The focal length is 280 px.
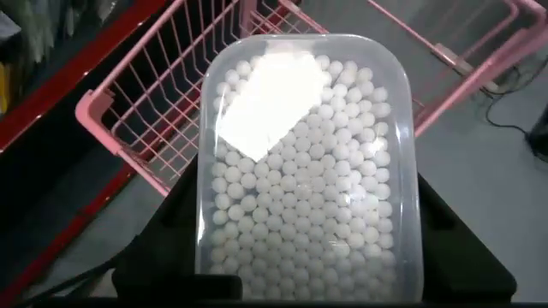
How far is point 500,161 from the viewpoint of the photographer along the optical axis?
1.05 m

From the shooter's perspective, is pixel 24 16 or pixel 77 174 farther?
pixel 77 174

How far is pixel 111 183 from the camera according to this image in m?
0.94

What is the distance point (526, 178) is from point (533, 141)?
15.0 centimetres

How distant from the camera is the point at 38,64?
0.56 m

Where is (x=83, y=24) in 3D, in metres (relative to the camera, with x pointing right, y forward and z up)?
(-0.390, 0.584, 0.278)

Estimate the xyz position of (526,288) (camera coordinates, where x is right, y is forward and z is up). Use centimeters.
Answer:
(89.6, 96.0, -46.1)

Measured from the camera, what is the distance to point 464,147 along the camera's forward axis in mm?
1060

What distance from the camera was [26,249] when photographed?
890 mm

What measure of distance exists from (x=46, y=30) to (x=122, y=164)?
0.49 m

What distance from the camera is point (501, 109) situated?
1.09 metres

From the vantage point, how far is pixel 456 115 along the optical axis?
1087 mm

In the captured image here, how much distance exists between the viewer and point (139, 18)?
62.8cm

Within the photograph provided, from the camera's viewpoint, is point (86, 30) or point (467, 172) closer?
point (86, 30)

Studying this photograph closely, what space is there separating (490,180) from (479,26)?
69.7 cm

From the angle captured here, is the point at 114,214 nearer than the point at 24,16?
No

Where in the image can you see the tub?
[309, 162]

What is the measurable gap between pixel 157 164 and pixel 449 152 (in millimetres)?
1102
